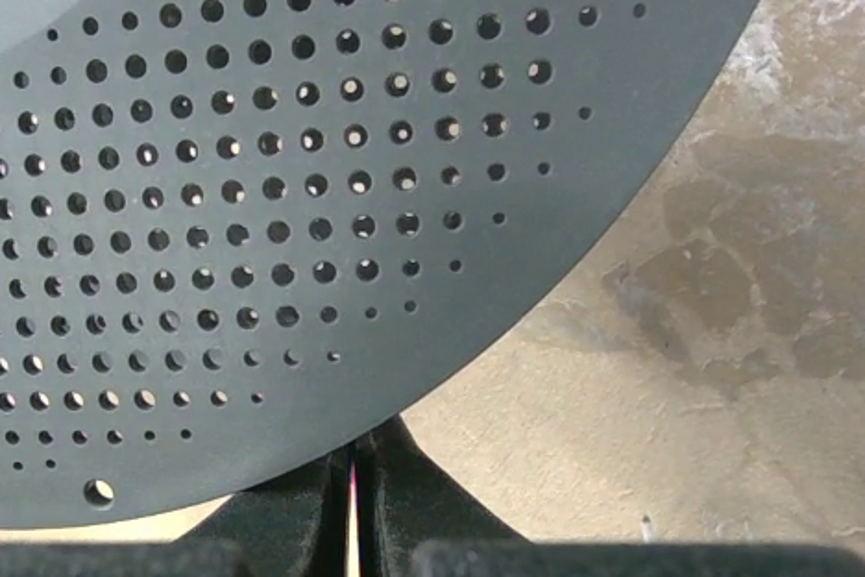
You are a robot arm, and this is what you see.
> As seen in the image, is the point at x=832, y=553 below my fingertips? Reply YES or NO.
YES
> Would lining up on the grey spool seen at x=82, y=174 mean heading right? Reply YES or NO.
NO
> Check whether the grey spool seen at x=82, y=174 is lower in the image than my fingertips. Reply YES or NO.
NO
